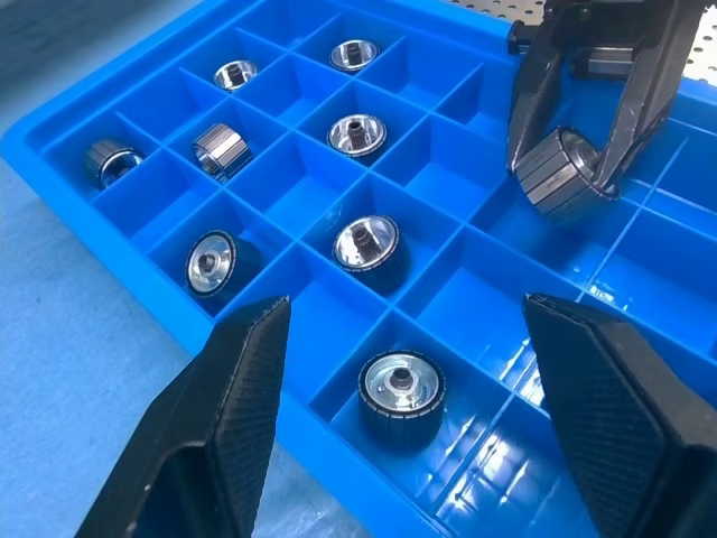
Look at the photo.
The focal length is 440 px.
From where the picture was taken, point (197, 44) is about 28.0 centimeters away.
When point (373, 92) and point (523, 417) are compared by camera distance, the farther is point (373, 92).
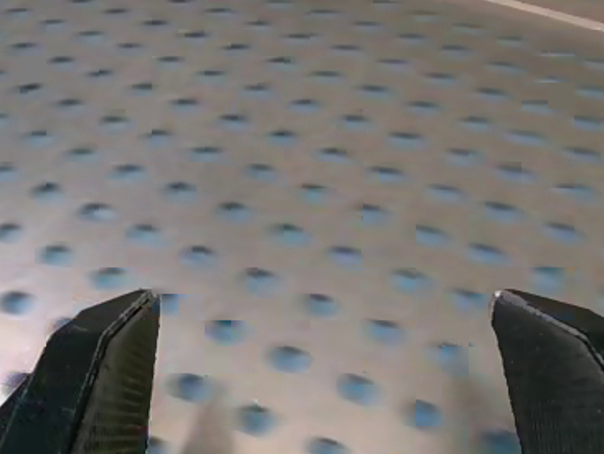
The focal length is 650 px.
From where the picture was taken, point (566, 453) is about 8.0 centimeters away.
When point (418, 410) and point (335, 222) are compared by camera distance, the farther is point (335, 222).
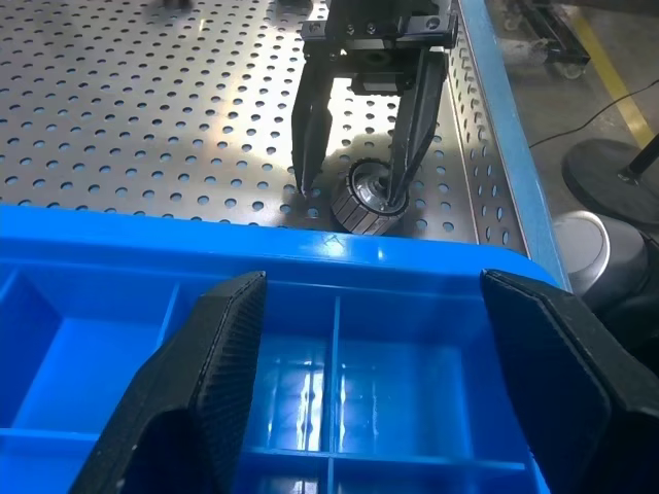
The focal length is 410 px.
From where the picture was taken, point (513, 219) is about 19.8 centimeters away.
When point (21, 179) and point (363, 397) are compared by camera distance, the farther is point (21, 179).
